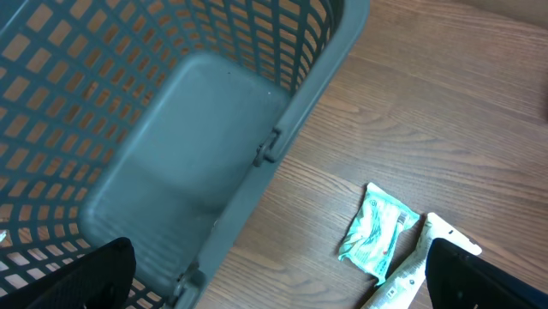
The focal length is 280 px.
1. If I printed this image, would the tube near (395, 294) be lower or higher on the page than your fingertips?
Lower.
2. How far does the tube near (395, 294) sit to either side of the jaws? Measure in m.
right 0.162
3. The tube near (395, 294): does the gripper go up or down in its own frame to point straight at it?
down
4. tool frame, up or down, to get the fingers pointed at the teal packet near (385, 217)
down
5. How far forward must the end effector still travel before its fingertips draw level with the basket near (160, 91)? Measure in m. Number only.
0.395
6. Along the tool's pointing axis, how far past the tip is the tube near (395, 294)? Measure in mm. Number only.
182
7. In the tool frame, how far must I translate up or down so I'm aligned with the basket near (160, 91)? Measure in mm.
down 36
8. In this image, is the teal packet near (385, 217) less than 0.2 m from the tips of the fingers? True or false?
False.
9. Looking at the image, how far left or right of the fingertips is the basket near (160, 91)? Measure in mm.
left 194
